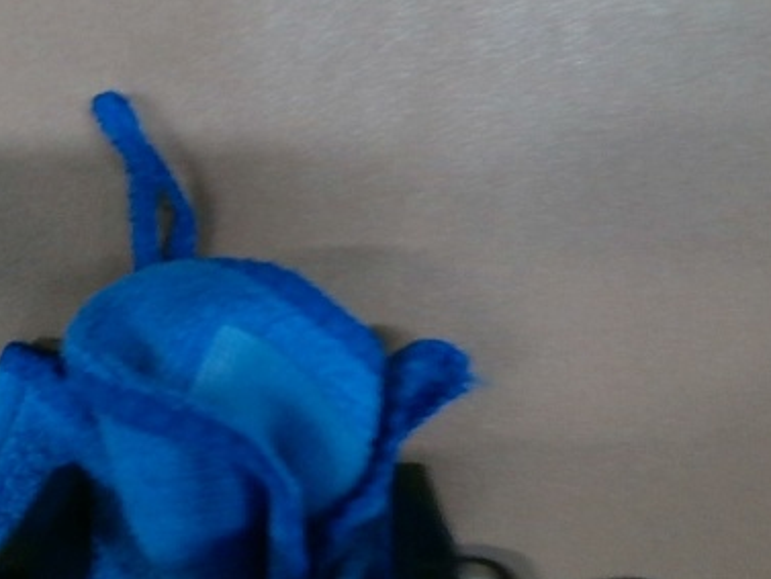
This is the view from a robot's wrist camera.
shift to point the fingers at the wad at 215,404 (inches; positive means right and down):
(-0.1, -1.3)
